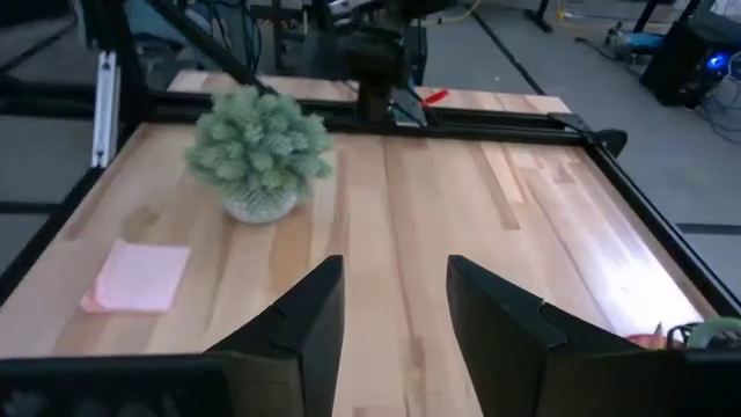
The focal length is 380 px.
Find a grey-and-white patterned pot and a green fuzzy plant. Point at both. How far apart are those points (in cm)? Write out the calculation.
Grey-and-white patterned pot: at (258, 207), depth ~ 39.9 cm
Green fuzzy plant: at (261, 143), depth ~ 36.6 cm
Difference across the image ~ 6.4 cm
Depth difference = 39.9 - 36.6 = 3.3 cm
Straight-line distance = sqrt(difference across the image**2 + depth difference**2) = sqrt(6.4**2 + 3.3**2) = 7.2 cm
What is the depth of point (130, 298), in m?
0.35
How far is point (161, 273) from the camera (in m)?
0.38
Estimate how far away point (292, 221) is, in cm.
45.4
